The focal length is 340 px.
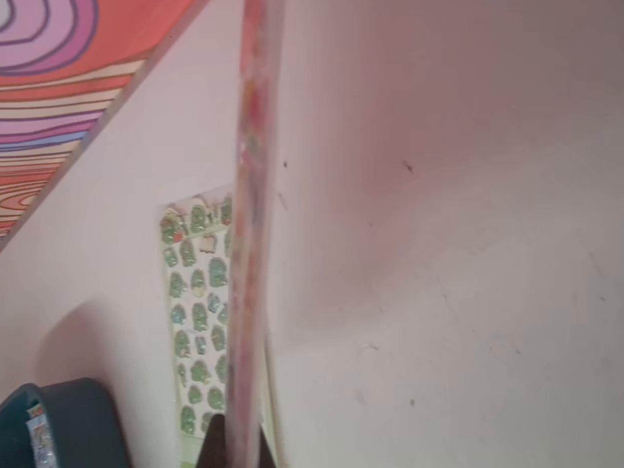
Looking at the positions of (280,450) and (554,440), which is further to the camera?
(280,450)

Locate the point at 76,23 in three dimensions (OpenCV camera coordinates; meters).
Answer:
(-0.197, -0.167, 0.251)

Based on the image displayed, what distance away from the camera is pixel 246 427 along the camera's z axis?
81mm

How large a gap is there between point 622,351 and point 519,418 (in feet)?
0.146

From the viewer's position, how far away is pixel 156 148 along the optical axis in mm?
282

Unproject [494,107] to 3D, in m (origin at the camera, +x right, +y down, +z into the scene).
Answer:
(0.078, -0.053, 0.177)

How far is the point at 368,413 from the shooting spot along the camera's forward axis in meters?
0.197

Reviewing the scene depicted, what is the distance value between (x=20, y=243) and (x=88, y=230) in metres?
0.192

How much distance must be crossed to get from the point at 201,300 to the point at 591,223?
0.720ft

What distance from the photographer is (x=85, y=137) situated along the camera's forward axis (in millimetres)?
358

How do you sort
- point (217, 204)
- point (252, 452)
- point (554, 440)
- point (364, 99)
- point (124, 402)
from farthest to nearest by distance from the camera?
point (124, 402) → point (217, 204) → point (364, 99) → point (554, 440) → point (252, 452)

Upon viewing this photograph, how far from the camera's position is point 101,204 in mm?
320

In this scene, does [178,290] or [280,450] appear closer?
[280,450]

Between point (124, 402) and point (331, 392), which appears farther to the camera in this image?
point (124, 402)

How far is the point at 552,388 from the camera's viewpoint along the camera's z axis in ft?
0.547

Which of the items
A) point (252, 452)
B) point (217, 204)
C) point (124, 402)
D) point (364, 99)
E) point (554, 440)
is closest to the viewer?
point (252, 452)

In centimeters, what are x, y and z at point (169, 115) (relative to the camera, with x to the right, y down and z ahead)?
(-12.3, -9.6, 27.4)

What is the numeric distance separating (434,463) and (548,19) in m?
0.193

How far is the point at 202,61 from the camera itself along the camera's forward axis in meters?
0.259

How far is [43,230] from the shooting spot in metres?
0.380

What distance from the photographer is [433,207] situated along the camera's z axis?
0.612 feet

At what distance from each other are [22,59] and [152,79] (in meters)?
0.115

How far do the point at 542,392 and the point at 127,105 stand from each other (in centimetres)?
35.3
